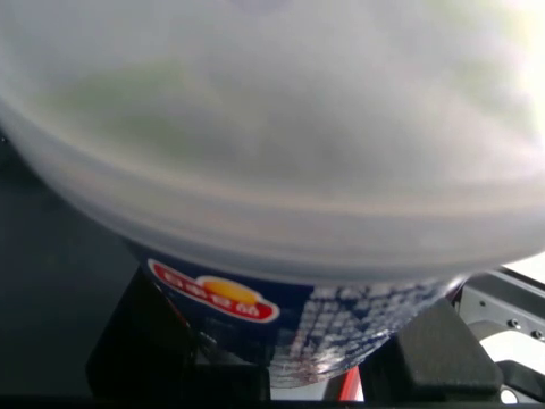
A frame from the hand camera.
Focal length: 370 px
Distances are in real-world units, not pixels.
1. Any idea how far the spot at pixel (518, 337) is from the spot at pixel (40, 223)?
47.9 centimeters
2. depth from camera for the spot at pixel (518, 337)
41.9 centimeters
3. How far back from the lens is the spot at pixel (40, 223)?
25.8 centimeters
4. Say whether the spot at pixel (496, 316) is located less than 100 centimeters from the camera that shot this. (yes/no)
yes
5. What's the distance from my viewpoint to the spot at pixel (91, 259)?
24.9 centimeters
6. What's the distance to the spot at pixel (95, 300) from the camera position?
23.5 centimeters
